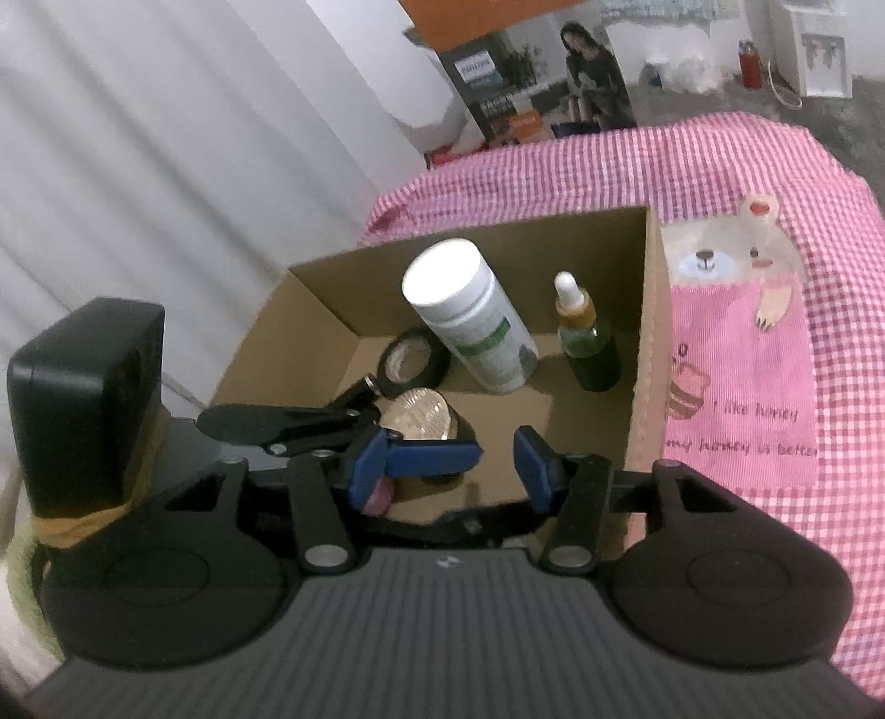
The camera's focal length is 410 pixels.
Compute the depth of the white pill bottle in camera coordinates.
[a] 242 millimetres
[b] 135 millimetres
[c] 779 millimetres
[d] 434 millimetres
a

Measure the width of the white pill bottle from the image.
[a] 26 millimetres
[b] 51 millimetres
[c] 13 millimetres
b

